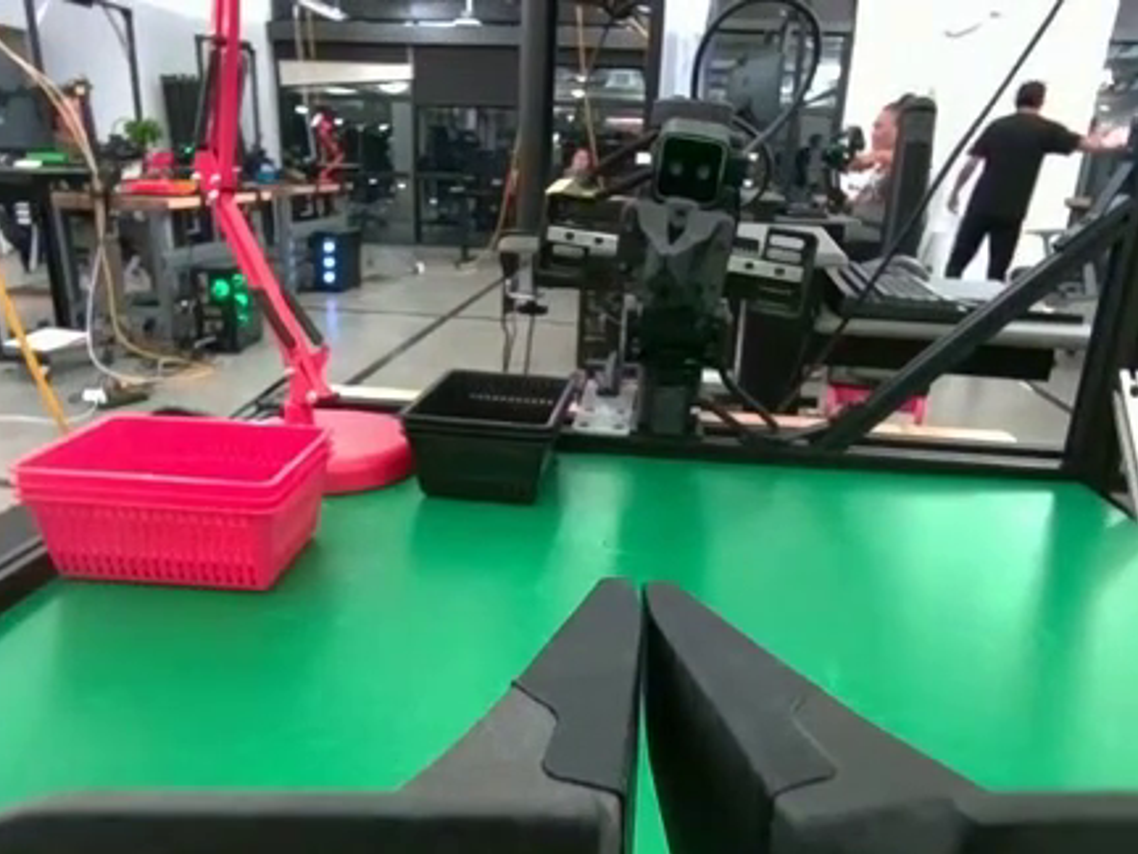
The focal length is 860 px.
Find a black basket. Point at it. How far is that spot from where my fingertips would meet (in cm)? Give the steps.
Where the fingertips would meet: pixel (639, 631), depth ≈ 11.0 cm
Black basket: pixel (486, 436), depth ≈ 60.4 cm
Ahead = object depth - fingertip depth = 60.4 - 11.0 = 49.4 cm
Right of the fingertips ≈ -6.3 cm
Down from the fingertips ≈ -5.2 cm
Distance = sqrt(ahead^2 + right^2 + down^2) = sqrt(49.4^2 + (-6.3)^2 + (-5.2)^2) = 50.1 cm
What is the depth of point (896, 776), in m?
0.06
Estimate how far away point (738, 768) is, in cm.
6.6
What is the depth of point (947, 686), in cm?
42.2
